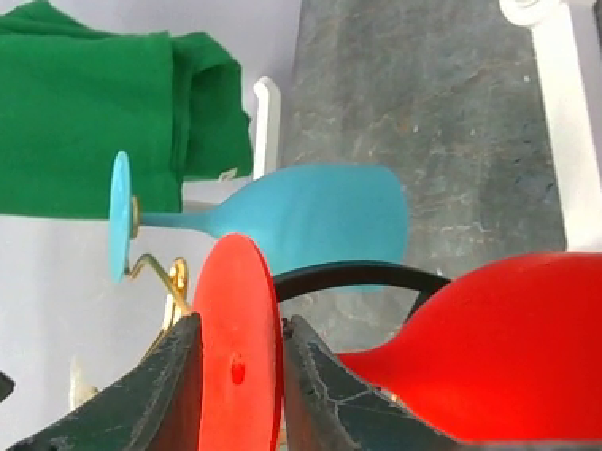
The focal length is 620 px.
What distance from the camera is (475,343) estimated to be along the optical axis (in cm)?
19.2

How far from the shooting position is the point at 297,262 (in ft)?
1.195

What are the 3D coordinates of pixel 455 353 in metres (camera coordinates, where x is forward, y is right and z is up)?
(0.191, 0.046, -0.039)

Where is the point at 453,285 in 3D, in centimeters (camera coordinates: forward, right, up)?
(21.9, 5.2, -2.1)

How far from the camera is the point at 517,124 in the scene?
0.434 meters

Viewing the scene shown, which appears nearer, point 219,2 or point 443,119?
point 443,119

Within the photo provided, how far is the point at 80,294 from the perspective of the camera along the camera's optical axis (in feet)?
2.605

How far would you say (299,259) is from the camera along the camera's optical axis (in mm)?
364

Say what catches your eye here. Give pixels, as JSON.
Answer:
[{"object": "wine glass", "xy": [566, 345]}]

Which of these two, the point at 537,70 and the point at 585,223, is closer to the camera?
the point at 585,223

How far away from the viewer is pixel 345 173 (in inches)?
15.12

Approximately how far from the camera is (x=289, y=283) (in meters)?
0.283

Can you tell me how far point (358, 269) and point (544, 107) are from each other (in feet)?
0.649

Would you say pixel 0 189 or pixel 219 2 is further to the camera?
pixel 219 2

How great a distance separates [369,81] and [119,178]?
0.329m

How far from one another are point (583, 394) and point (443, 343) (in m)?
0.042

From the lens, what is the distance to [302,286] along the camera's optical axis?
28.4cm

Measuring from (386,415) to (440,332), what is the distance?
0.376 feet
